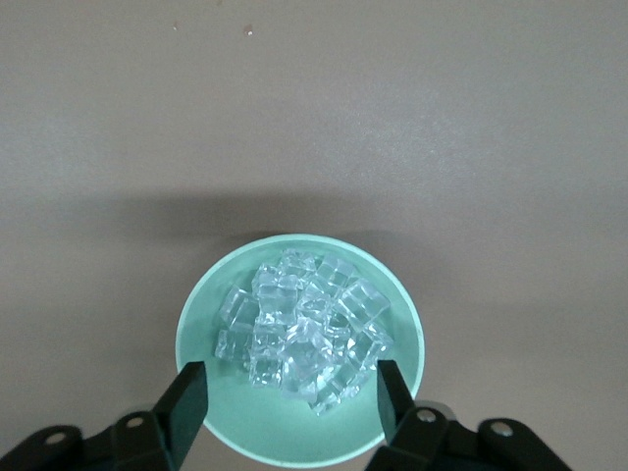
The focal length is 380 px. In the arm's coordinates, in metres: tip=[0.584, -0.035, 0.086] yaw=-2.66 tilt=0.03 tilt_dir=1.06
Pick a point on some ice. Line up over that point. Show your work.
Ice: pixel (301, 328)
Going straight down, the gripper lands at: (301, 316)
Gap right in the image ≈ -0.001 m
Gap up in the image ≈ -0.008 m
Image right, in the arm's axes = (cos(yaw), sin(yaw)) = (cos(-2.66), sin(-2.66)) = (-0.886, -0.463)
Image up, in the arm's axes = (-sin(yaw), cos(yaw)) = (0.463, -0.886)
Move = gap right × image right + gap up × image up = -0.001 × (-0.886, -0.463) + (-0.008) × (0.463, -0.886) = (-0.003, 0.008) m
Goal = tip + move = (0.584, -0.035) + (-0.003, 0.008) = (0.581, -0.027) m
Distance to move = √((-0.003)² + 0.008²) = 0.009 m
Lined up to begin with (within 0.02 m)? 0.009 < 0.02, so yes
